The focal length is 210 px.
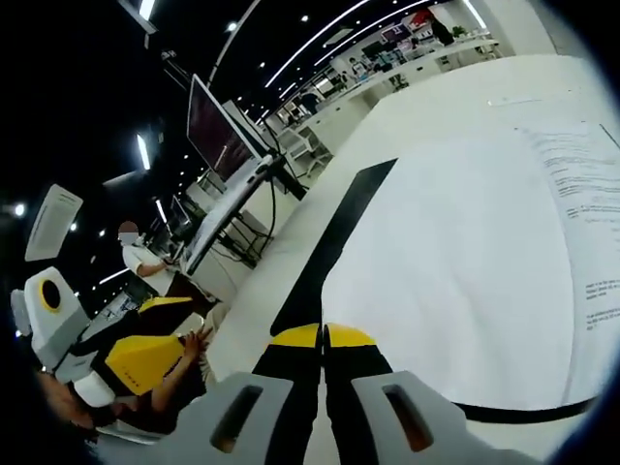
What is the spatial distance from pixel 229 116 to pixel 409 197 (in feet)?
1.07

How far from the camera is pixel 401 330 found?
0.13 meters

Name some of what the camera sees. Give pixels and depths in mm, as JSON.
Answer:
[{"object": "page", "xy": [455, 242], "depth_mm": 143}, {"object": "folder", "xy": [339, 232], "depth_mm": 280}]

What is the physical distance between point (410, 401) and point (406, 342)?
0.281 ft

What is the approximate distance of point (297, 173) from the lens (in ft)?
10.76

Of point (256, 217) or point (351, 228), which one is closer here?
point (351, 228)

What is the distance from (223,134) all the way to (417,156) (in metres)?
0.36

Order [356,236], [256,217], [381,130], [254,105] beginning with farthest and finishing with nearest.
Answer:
[254,105] > [256,217] > [381,130] > [356,236]

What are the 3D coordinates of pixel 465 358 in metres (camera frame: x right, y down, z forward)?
(0.088, 0.073, 0.082)

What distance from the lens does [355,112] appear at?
83.13 inches

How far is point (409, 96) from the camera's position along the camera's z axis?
0.55 meters

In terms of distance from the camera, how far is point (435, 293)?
12.9cm

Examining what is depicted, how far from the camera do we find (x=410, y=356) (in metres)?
0.11

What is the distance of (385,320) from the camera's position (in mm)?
146

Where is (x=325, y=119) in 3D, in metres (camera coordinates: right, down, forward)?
(0.086, -1.477, 2.279)

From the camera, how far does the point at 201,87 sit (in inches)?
10.11

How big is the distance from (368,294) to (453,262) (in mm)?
80

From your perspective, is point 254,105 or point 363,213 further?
point 254,105
